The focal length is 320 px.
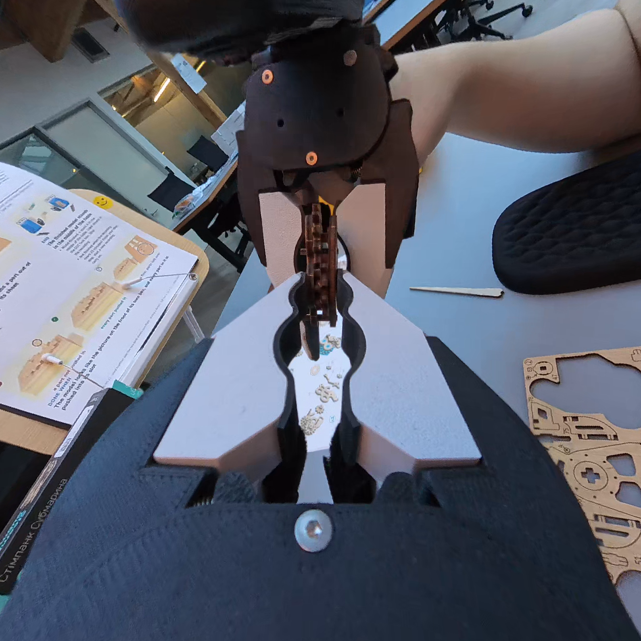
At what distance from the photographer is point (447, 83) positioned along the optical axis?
0.206 meters

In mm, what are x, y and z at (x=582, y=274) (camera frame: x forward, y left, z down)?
(242, -199, -35)

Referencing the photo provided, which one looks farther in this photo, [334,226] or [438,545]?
[334,226]

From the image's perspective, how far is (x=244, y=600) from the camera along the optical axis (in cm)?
4.5

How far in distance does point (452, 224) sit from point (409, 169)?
0.931 ft

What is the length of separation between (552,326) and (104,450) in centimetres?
28.8

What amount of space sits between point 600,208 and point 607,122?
0.075 meters

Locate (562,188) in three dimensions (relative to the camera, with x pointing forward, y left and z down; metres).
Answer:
(0.292, -0.225, -0.123)

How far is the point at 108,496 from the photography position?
61 mm

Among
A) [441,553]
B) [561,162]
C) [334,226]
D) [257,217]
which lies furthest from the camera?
[561,162]

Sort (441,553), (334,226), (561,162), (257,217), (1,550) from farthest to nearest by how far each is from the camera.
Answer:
(561,162) → (1,550) → (257,217) → (334,226) → (441,553)

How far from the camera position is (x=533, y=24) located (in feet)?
7.363

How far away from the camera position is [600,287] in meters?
0.242

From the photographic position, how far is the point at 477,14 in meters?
3.059

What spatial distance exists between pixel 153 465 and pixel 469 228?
39.1 centimetres

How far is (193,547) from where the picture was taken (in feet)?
0.166

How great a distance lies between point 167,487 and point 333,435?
27.9 centimetres

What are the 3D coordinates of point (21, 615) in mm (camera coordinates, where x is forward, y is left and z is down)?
(48, 42, 41)

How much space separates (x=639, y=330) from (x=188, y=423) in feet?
0.908

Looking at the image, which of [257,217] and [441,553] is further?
[257,217]

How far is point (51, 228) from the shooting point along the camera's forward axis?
438mm

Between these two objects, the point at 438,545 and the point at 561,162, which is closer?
the point at 438,545

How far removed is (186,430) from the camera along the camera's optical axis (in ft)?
0.234
